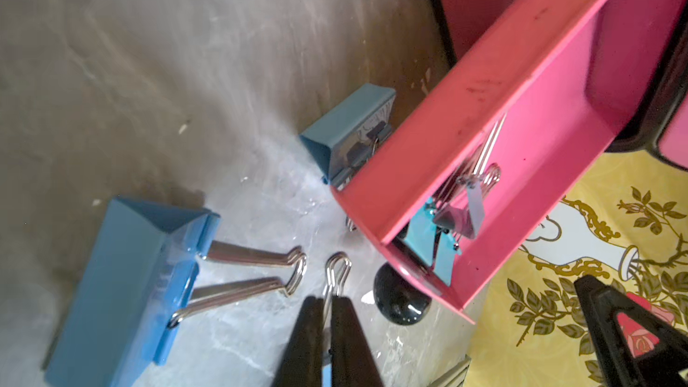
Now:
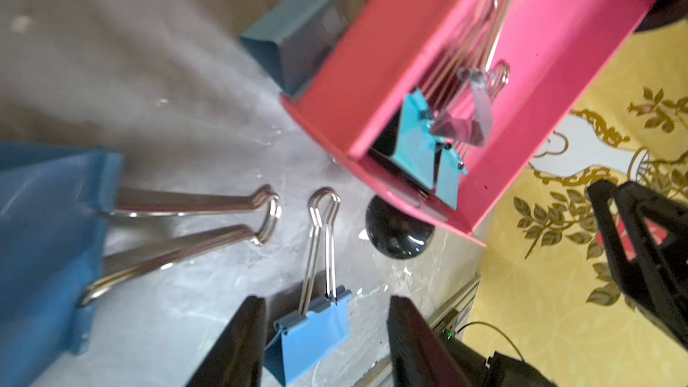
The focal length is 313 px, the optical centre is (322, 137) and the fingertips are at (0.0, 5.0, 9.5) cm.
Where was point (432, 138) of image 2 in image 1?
[434, 224]
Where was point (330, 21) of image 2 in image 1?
[364, 126]
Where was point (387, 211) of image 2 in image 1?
[393, 280]
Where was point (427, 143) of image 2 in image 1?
[430, 228]
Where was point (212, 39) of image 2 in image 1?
[283, 136]
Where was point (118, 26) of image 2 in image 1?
[231, 129]
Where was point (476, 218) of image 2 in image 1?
[467, 297]
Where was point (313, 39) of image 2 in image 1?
[351, 139]
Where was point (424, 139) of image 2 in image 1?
[427, 224]
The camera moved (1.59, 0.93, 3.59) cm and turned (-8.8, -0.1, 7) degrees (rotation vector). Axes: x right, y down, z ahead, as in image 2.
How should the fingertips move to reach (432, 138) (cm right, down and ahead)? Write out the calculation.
In image 1: (434, 224)
Lens distortion: small, but non-square pixels can throw off triangulation
Estimated depth ≈ 13.9 cm
Right of the camera = (x − centre x) × depth ÷ focal length = (432 − 322) × 13.9 ÷ 313 = 4.9 cm
Down from the camera = (y − centre y) × depth ÷ focal length = (138 − 137) × 13.9 ÷ 313 = 0.0 cm
From the fingertips = (right, down, depth) − fingertips = (4.9, 0.0, 13.9) − (0.0, 5.0, 9.5) = (4.9, -5.0, 4.4) cm
Is that point where the fingertips would close? no
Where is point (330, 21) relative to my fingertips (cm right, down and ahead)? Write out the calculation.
In image 1: (364, 126)
Lens distortion: small, but non-square pixels can throw off triangulation
Estimated depth ≈ 10.7 cm
Right of the camera ≈ 0.3 cm
Down from the camera ≈ -3.7 cm
From the fingertips = (right, down, depth) − fingertips = (0.3, -3.7, 10.7) − (0.0, 5.0, 9.5) = (0.3, -8.7, 1.2) cm
Is that point where the fingertips would close? no
